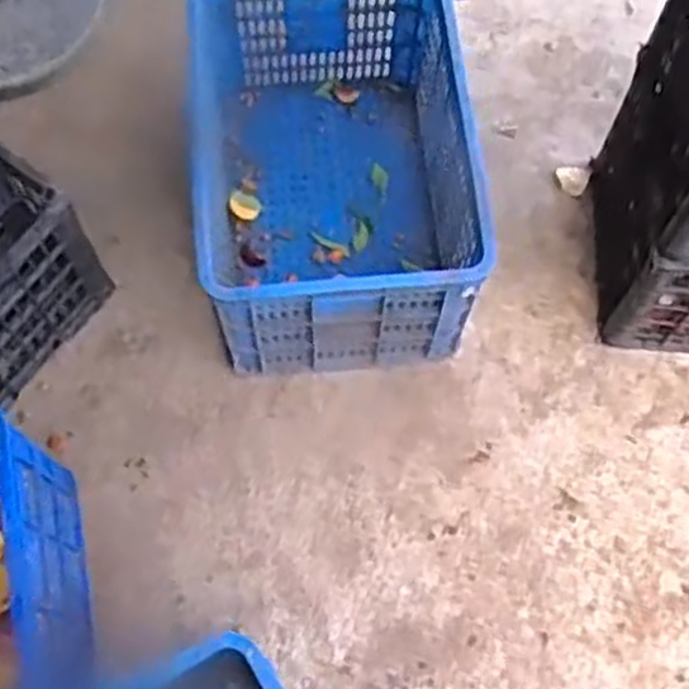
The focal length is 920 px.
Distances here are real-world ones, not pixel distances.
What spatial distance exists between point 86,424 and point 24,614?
35.6cm

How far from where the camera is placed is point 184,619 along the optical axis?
1264mm

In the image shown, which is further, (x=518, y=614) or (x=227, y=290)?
(x=518, y=614)

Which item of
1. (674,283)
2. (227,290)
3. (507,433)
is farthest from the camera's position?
(507,433)

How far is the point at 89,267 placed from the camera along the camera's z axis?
1.38 m

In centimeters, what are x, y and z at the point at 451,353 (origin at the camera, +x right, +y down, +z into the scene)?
(16.6, 1.5, 141.8)

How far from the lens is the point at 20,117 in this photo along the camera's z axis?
167.8 centimetres

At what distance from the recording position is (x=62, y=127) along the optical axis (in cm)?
164.7

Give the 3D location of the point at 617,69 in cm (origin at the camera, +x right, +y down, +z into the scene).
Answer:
(48.7, -49.1, 163.0)

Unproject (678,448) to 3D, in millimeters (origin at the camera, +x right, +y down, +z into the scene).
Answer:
(501, 157, 1379)

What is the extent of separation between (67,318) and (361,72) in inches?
25.46

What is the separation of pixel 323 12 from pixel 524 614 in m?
0.97

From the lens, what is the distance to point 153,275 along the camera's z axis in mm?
1450

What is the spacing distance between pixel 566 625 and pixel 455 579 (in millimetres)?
164

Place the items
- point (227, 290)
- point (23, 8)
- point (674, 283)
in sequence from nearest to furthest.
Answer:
point (227, 290)
point (674, 283)
point (23, 8)

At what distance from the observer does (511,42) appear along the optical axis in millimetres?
1688

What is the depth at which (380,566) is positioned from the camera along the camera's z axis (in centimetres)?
131.2

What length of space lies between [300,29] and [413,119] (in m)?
0.24

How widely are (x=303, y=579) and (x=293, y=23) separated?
87.2 cm

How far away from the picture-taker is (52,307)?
1356mm

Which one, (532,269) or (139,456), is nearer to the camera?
(139,456)

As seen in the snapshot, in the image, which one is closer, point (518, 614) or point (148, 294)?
point (518, 614)

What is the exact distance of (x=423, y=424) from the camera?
4.543ft
